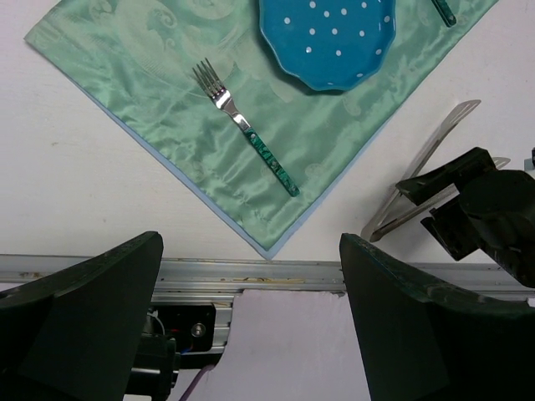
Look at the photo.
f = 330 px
Operator: Which side border of the image, left or right, has less space between it and the green cloth located at (130, 52)?
[A] left
[B] right
Robot: A
Operator: Which side should I shove the green cloth located at (130, 52) from, right or left, so it slides out of the frame across the closer side edge?
[A] right
[B] left
Robot: A
